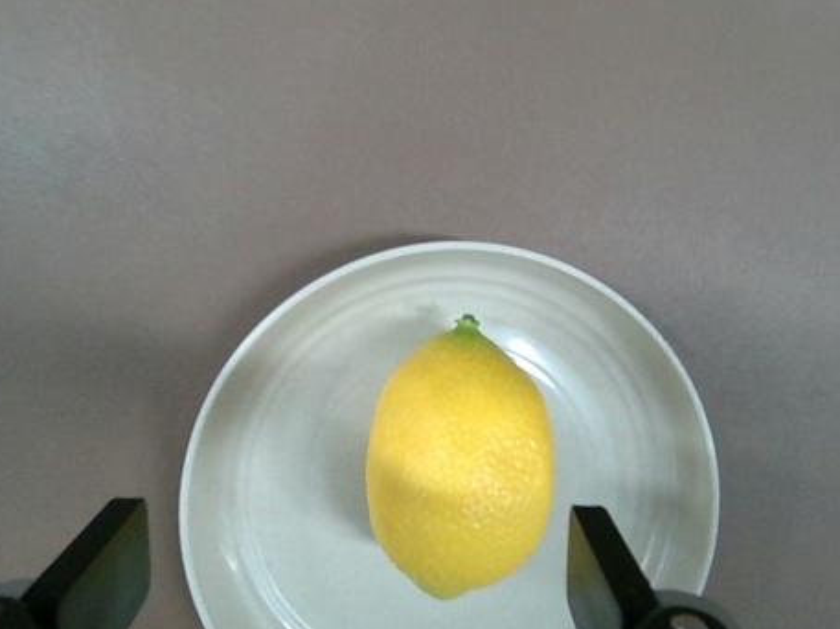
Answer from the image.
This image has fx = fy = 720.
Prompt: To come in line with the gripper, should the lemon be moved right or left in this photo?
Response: left

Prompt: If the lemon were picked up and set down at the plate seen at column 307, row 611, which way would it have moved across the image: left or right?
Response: left

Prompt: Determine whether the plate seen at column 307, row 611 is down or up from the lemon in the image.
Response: down

